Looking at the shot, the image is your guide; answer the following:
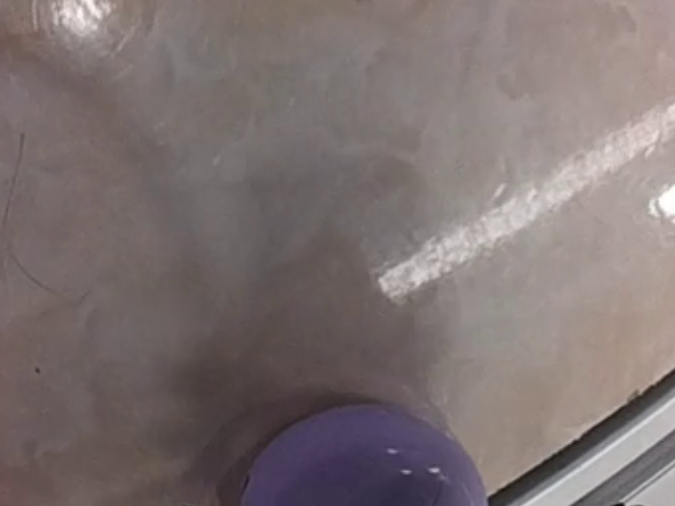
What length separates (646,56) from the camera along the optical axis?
13.7cm

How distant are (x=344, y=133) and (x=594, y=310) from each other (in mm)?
66

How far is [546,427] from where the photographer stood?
148 millimetres

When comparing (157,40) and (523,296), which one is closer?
(157,40)

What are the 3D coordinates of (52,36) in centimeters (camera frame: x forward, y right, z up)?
(11.5, -5.2, 3.8)

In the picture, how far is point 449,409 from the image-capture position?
0.466 feet

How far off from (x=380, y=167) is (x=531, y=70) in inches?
1.45

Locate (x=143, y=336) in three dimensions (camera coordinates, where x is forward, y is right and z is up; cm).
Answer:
(12.8, -3.6, -1.6)

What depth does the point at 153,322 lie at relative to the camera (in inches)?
5.03

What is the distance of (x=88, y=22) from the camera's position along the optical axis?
4.58 inches

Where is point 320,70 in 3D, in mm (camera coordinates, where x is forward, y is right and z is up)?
(126, -3, 33)

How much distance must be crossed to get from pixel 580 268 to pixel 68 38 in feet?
0.366

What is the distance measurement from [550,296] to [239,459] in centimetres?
7.2

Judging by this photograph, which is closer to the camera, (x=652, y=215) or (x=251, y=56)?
(x=251, y=56)

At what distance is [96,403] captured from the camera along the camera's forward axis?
12.8cm

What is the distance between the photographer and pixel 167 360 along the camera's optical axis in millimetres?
129

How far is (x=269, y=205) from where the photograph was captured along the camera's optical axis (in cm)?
12.8

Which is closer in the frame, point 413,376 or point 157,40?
point 157,40

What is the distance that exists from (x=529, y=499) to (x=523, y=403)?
0.025 m

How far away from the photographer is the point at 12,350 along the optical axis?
0.124 metres
